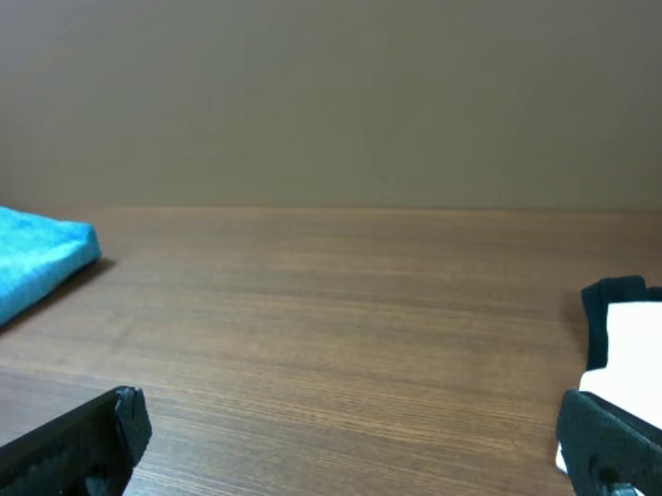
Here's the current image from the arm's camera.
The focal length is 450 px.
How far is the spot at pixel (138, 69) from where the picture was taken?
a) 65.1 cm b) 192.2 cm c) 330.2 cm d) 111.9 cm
a)
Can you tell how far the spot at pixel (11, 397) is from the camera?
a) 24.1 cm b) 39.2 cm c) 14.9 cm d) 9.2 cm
b)
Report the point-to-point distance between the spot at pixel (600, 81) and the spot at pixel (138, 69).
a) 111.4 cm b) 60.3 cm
b)
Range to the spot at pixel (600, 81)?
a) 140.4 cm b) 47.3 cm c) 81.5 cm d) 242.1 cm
b)
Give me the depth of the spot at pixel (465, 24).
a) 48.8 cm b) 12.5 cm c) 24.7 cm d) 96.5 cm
a)
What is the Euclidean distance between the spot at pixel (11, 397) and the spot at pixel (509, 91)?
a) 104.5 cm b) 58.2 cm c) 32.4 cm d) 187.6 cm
b)
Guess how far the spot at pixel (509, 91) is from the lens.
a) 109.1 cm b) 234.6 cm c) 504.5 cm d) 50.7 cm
d)
